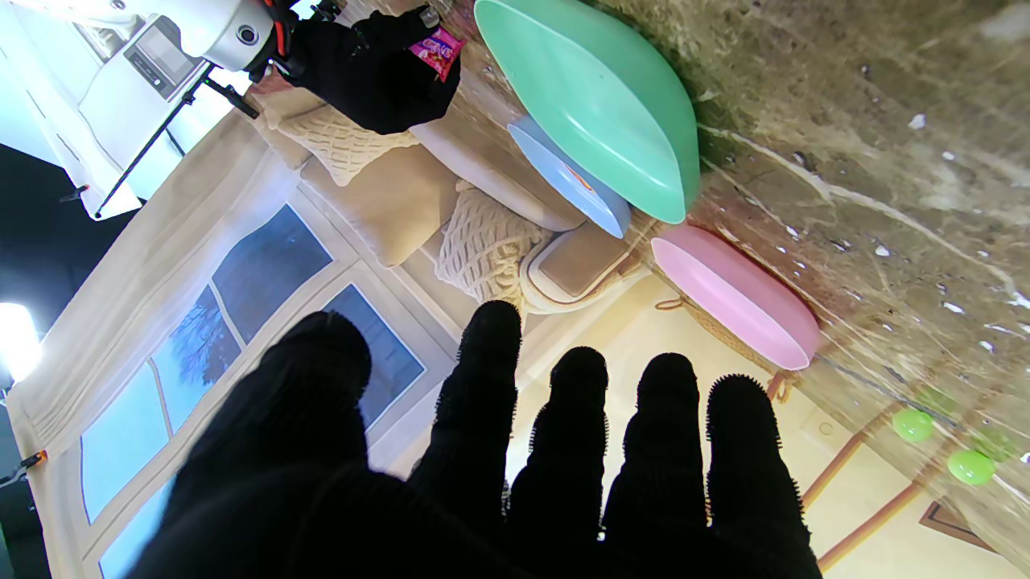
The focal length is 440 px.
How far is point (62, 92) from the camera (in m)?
1.653
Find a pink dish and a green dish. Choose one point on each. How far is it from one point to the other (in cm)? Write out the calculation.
Pink dish: at (784, 324), depth ≈ 25.4 cm
Green dish: at (628, 149), depth ≈ 25.2 cm
Gap in the image plane ≈ 13.5 cm
Depth gap = 25.4 - 25.2 = 0.2 cm
Straight-line distance = √(gap in the image plane² + depth gap²) = √(13.5² + 0.2²) = 13.5 cm
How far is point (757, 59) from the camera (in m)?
0.132
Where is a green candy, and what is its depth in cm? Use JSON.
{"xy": [913, 423], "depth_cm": 27.3}
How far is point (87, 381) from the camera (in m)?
0.836
